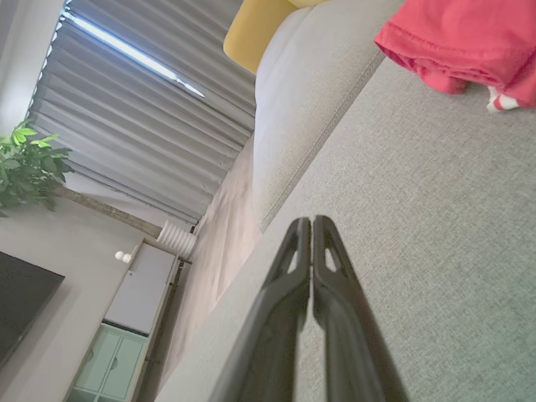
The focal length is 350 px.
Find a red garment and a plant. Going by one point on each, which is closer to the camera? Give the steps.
Red garment: at (479, 29), depth ≈ 19.0 cm
Plant: at (23, 169), depth ≈ 282.8 cm
Comparison: 19.0 < 282.8
Closer to the camera: red garment
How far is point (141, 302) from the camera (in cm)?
253.7
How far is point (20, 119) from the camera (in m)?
3.454
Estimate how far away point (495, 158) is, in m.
0.183
